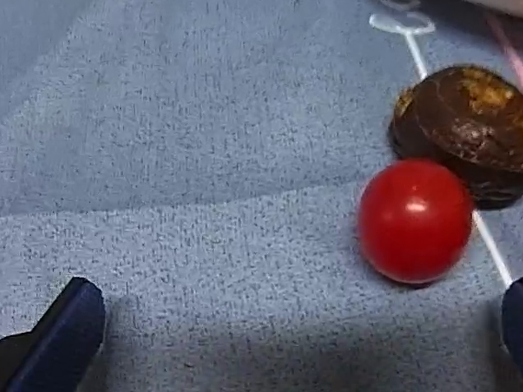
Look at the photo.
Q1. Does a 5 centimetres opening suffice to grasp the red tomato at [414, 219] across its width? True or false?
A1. True

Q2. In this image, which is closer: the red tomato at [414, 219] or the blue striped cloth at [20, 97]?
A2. the red tomato

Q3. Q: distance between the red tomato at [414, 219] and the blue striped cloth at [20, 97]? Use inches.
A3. Just about 5.5 inches.

